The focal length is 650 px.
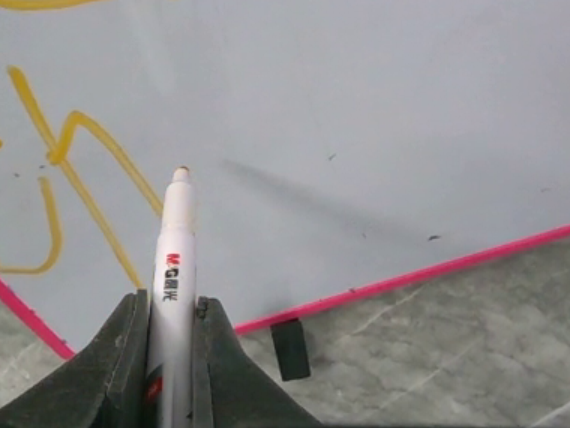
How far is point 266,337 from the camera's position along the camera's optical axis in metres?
0.298

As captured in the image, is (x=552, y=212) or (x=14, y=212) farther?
(x=552, y=212)

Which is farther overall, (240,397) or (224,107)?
(224,107)

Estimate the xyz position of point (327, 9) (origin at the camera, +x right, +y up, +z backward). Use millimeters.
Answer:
(10, 53, -172)

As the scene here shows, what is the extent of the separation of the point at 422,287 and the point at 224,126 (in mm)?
148

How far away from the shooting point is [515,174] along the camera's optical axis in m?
0.246

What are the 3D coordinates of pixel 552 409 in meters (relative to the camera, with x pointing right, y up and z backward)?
(0.115, -0.085, -0.296)

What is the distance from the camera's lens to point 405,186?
0.235 m

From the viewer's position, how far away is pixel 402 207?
0.244 m

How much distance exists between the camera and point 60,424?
0.231 feet

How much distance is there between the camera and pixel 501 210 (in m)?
0.260

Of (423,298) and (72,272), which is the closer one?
(72,272)

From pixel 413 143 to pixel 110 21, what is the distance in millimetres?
106

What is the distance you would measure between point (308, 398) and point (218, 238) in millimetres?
104

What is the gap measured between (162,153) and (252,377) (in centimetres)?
11.8

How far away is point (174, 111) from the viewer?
18.5 cm

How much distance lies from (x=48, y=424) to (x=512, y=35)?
0.172 meters

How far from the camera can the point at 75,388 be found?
84 mm

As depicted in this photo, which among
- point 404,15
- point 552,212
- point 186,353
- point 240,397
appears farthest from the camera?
point 552,212

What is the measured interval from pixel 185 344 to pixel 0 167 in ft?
0.360

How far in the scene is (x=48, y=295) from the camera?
9.34 inches

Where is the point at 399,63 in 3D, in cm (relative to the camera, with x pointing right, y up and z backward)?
(3.2, 4.3, -19.2)

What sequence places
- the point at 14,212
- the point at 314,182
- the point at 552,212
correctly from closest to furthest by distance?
the point at 14,212 < the point at 314,182 < the point at 552,212
